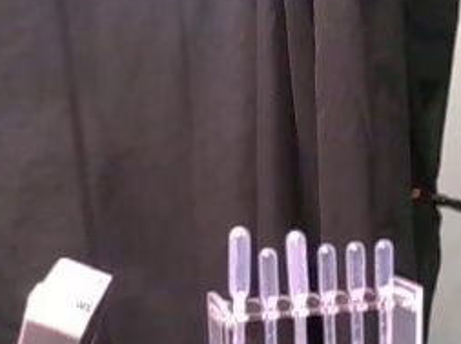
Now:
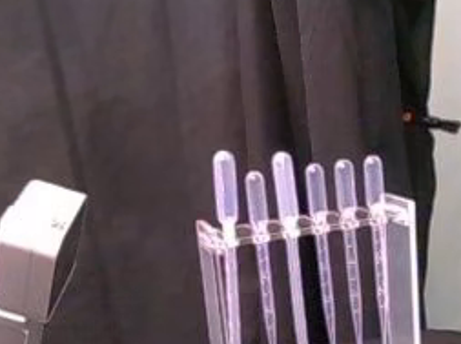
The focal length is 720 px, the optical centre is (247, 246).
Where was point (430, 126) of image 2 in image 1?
[438, 204]
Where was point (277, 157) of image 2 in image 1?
[291, 236]
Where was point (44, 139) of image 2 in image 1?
[58, 190]
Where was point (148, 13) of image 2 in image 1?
[170, 76]
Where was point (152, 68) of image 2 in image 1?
[169, 129]
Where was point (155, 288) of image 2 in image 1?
out of view
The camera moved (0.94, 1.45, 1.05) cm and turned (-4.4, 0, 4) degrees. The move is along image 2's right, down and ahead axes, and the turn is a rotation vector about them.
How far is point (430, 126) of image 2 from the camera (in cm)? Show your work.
In image 1: (438, 204)
Lens distortion: small
Without the rotation = (438, 204) rotated by (4.4, 0, -4) degrees = (434, 135)
Shift in y = 135 − 126 = 9 px, too small to triangulate
Estimated depth ≈ 119.2 cm
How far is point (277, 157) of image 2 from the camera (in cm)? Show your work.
In image 1: (291, 236)
Lens distortion: small
Without the rotation = (291, 236) rotated by (4.4, 0, -4) degrees = (288, 178)
Shift in y = 178 − 157 = 21 px
Pixels from centre = 178 − 246 = -68 px
Depth = (focal length × move down − pixels from centre × move ahead) / shift = (720 × 1.45 − (-68) × 1.05) / 21 = (1044 − (-71.4)) / 21 = 1115.4 / 21 = 53.1 cm
